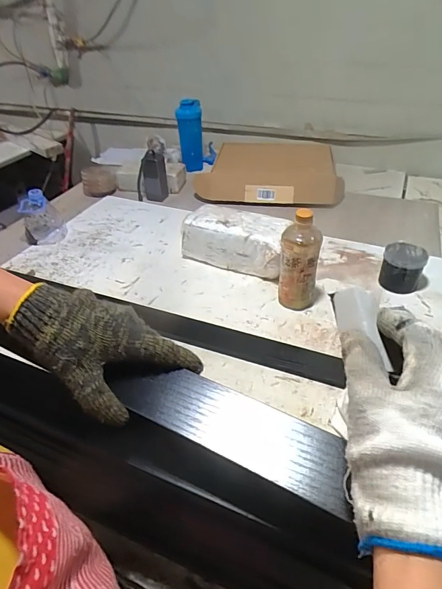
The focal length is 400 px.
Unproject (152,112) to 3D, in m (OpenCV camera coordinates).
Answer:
(-0.312, -0.829, 1.810)

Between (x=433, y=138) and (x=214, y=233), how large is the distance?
2.871 feet

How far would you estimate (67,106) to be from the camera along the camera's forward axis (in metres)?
1.966

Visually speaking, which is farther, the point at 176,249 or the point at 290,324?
the point at 176,249

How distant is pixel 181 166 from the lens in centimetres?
133.0

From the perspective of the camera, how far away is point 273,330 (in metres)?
0.752

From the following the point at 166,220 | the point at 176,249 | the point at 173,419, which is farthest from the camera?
the point at 166,220

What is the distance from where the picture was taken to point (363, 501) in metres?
0.235

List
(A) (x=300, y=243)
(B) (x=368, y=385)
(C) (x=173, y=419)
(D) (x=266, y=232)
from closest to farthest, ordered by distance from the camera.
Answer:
(B) (x=368, y=385) < (C) (x=173, y=419) < (A) (x=300, y=243) < (D) (x=266, y=232)

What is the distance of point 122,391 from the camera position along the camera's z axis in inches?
13.49

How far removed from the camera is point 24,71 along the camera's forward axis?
187.7cm

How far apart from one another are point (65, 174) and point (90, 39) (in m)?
0.665

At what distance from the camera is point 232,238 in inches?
33.88

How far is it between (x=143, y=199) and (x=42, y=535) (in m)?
1.145

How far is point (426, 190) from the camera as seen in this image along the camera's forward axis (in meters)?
1.308

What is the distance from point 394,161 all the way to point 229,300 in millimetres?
930

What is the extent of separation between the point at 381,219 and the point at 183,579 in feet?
3.601

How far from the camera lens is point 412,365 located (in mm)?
255

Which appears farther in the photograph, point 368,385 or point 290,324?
point 290,324

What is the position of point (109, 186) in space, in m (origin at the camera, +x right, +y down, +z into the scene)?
(-0.372, -0.360, 1.322)

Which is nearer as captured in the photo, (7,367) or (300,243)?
(7,367)

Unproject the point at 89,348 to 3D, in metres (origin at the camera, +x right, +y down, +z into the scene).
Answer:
(-0.112, 0.046, 0.338)

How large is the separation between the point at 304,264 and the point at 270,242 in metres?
0.127
